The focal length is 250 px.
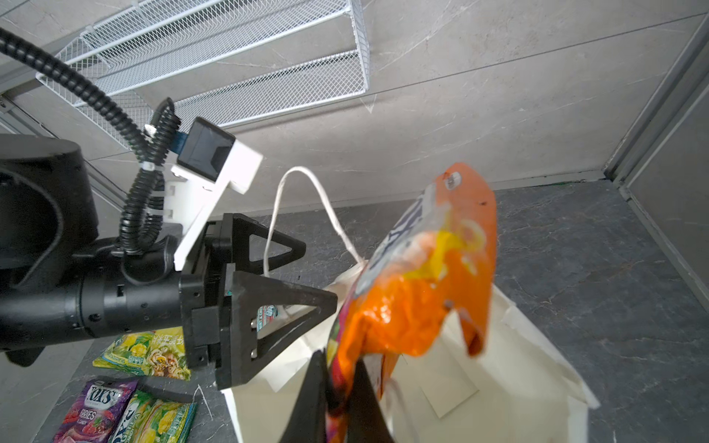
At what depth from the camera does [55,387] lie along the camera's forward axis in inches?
22.70

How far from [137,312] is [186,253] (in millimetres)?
46

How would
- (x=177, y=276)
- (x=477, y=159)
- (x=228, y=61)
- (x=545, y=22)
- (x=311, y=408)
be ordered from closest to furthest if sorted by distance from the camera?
(x=311, y=408) → (x=177, y=276) → (x=545, y=22) → (x=228, y=61) → (x=477, y=159)

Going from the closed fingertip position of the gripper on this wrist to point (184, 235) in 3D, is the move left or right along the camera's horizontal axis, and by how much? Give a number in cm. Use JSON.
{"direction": "left", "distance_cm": 9.9}

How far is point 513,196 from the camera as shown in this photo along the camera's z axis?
0.490 meters

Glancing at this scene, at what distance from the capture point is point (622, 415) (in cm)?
29.2

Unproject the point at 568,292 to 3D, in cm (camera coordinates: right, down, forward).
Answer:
(35.0, 10.2, 37.6)

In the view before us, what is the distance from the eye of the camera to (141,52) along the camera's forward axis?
1.278 feet

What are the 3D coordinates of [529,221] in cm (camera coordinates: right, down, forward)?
(35.0, 0.0, 45.4)

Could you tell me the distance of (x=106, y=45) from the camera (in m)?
0.369

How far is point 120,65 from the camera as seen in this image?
0.396m

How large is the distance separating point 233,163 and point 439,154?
1.480 feet

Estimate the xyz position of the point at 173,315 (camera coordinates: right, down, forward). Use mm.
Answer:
(-111, 59, 167)

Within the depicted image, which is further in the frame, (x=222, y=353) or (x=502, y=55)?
(x=502, y=55)

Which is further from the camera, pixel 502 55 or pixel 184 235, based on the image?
pixel 502 55

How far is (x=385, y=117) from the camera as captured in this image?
0.459m

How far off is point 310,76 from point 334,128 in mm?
132

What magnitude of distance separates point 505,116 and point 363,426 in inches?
20.44

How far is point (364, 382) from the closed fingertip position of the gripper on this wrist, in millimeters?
23

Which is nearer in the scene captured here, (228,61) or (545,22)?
(545,22)

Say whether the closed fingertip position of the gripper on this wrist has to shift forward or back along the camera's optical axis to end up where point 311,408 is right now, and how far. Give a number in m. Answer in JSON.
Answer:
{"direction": "back", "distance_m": 0.031}

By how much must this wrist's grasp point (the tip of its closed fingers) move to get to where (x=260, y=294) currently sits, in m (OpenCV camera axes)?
(-0.046, -0.010, 0.053)

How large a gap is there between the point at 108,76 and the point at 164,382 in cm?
51.0

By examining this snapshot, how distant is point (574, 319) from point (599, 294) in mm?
56

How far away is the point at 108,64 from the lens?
0.393 meters

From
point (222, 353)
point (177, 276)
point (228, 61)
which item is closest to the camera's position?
point (222, 353)

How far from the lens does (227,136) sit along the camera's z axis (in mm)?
154
